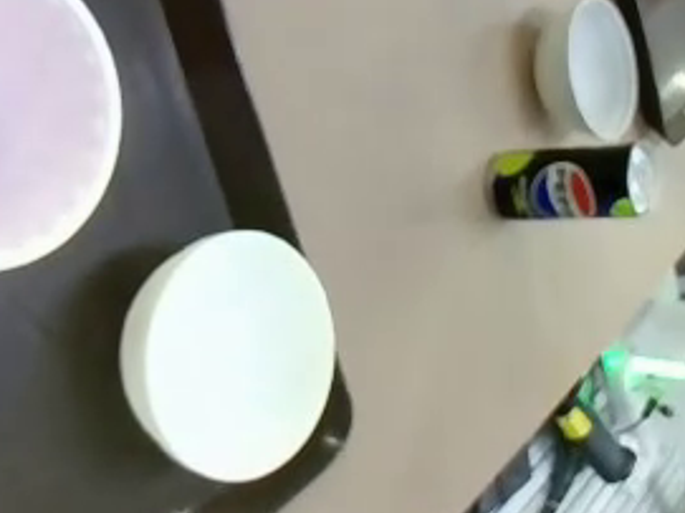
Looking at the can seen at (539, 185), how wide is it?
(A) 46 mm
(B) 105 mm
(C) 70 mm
A
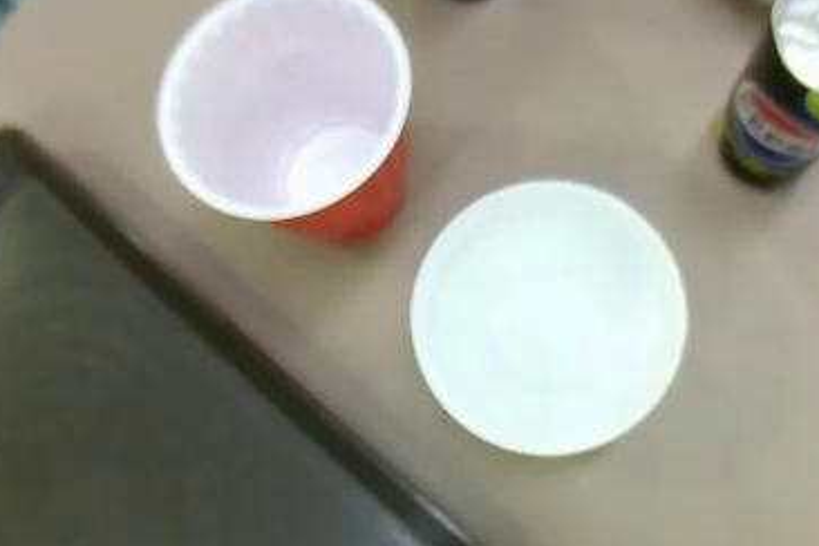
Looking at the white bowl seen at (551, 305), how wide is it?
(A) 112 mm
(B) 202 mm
A
